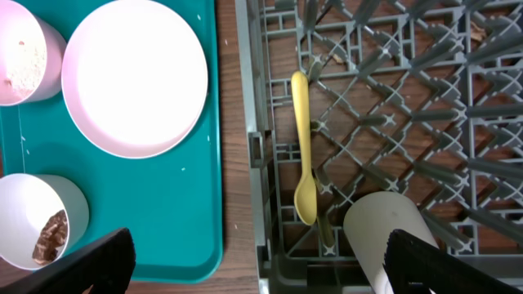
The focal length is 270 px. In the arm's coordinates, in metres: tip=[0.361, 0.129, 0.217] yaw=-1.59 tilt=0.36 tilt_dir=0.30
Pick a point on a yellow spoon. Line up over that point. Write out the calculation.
Yellow spoon: at (306, 204)
Where the gripper would land: (281, 162)
Gap right in the image ≈ 0.027 m
Gap up in the image ≈ -0.040 m
Image right, in the arm's axes = (cos(yaw), sin(yaw)) = (cos(-1.59), sin(-1.59)) = (-0.019, -1.000)
Image up, in the arm's axes = (-sin(yaw), cos(yaw)) = (1.000, -0.019)
Move = gap right × image right + gap up × image up = 0.027 × (-0.019, -1.000) + (-0.040) × (1.000, -0.019) = (-0.041, -0.026) m
New position = tip + move = (0.361, 0.129) + (-0.041, -0.026) = (0.320, 0.103) m
Length of the move = √((-0.041)² + (-0.026)²) = 0.049 m
Already lined up (within 0.02 m)? 0.049 ≥ 0.02, so no
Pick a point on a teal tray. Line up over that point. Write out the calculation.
Teal tray: at (155, 195)
Where the gripper would land: (281, 162)
Gap right in the image ≈ -0.161 m
Gap up in the image ≈ -0.050 m
Image right, in the arm's axes = (cos(yaw), sin(yaw)) = (cos(-1.59), sin(-1.59)) = (-0.019, -1.000)
Image up, in the arm's axes = (-sin(yaw), cos(yaw)) = (1.000, -0.019)
Move = gap right × image right + gap up × image up = -0.161 × (-0.019, -1.000) + (-0.050) × (1.000, -0.019) = (-0.047, 0.162) m
New position = tip + move = (0.361, 0.129) + (-0.047, 0.162) = (0.314, 0.291) m
Length of the move = √((-0.047)² + 0.162²) = 0.169 m
Already lined up (within 0.02 m)? 0.169 ≥ 0.02, so no
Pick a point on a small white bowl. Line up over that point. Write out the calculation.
Small white bowl: at (35, 195)
Where the gripper would land: (281, 162)
Gap right in the image ≈ -0.324 m
Gap up in the image ≈ -0.054 m
Image right, in the arm's axes = (cos(yaw), sin(yaw)) = (cos(-1.59), sin(-1.59)) = (-0.019, -1.000)
Image up, in the arm's axes = (-sin(yaw), cos(yaw)) = (1.000, -0.019)
Move = gap right × image right + gap up × image up = -0.324 × (-0.019, -1.000) + (-0.054) × (1.000, -0.019) = (-0.048, 0.325) m
New position = tip + move = (0.361, 0.129) + (-0.048, 0.325) = (0.313, 0.454) m
Length of the move = √((-0.048)² + 0.325²) = 0.329 m
Already lined up (within 0.02 m)? 0.329 ≥ 0.02, so no
